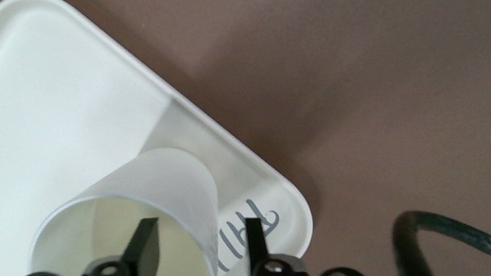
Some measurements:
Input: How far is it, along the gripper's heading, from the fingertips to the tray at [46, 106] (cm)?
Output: Around 6.1 cm to go.
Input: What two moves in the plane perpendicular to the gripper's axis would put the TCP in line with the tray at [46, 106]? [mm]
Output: You'd move 95 mm to the left and 51 mm up.
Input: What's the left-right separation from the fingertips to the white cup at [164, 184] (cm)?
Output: Probably 1.6 cm to the left.
